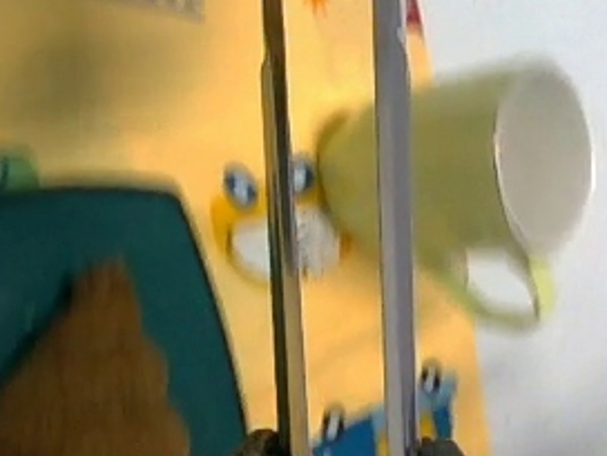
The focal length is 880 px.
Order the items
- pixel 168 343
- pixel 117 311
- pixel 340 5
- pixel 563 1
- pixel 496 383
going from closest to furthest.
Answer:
pixel 117 311 → pixel 168 343 → pixel 340 5 → pixel 496 383 → pixel 563 1

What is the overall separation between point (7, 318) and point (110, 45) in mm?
115

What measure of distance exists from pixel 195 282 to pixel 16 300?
7.3 cm

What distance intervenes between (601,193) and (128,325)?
41.7 cm

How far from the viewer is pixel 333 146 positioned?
0.426 meters

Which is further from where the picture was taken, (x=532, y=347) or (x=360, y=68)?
(x=532, y=347)

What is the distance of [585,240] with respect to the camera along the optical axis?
2.007ft

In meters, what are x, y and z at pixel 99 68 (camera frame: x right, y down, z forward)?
(-0.076, -0.059, 0.351)

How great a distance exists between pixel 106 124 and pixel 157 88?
0.094ft

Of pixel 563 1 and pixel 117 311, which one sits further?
pixel 563 1

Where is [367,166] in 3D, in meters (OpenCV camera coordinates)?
(0.030, -0.027, 0.406)

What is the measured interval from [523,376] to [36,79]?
354 mm

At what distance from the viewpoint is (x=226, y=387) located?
14.43 inches

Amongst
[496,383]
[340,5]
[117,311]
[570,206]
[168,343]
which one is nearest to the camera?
[117,311]

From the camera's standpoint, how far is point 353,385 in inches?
17.32

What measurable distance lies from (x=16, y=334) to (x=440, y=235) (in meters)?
0.179

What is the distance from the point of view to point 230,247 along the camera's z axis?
15.25 inches

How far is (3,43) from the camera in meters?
0.326

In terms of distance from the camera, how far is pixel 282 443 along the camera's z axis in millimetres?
139

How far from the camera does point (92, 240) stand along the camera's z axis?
1.063 feet

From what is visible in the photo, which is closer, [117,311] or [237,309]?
[117,311]

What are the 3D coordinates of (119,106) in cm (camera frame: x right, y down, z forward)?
(-7.0, -4.5, 35.6)

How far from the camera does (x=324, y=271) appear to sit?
0.428 meters
